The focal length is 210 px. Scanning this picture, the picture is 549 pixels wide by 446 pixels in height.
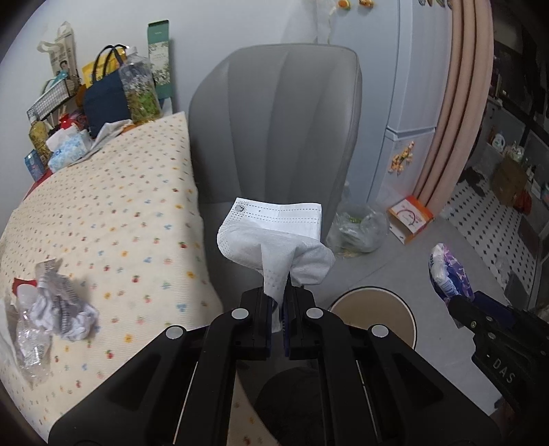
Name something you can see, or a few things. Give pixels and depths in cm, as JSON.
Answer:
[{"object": "wrapper", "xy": [446, 270], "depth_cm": 12.5}, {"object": "grey chair", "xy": [274, 130], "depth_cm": 46.5}, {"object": "white face mask", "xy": [274, 236], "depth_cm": 12.5}, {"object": "spotted cloth", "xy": [120, 213], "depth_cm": 20.9}]

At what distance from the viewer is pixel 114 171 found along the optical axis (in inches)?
11.22

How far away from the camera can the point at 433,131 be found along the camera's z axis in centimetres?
81.2

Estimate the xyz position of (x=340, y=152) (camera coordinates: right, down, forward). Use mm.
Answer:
(102, -103, 304)

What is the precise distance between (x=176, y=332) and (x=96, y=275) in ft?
0.552

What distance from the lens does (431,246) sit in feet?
3.225

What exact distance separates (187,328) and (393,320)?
0.535 metres

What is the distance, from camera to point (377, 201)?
37.79 inches

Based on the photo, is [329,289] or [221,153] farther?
[329,289]

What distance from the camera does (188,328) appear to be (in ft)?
0.417

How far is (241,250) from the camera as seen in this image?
0.124 metres

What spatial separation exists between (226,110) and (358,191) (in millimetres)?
790

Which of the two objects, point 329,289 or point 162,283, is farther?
point 329,289

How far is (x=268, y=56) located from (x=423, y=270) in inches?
45.32

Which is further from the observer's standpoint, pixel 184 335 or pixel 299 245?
pixel 299 245

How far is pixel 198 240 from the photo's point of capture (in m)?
0.210

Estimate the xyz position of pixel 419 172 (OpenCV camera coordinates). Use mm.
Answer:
(857, -278, 1011)

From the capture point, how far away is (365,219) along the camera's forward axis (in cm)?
84.6
